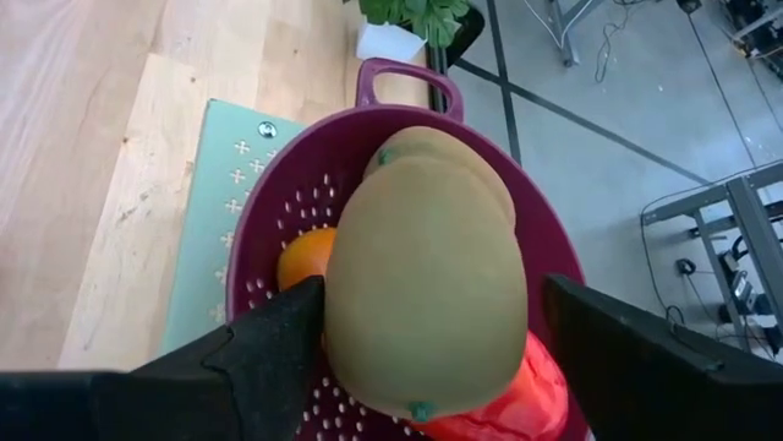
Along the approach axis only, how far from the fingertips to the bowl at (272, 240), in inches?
0.9
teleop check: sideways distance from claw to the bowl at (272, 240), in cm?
5.0 left
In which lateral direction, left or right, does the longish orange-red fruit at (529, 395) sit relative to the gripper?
right
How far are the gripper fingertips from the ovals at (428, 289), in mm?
22
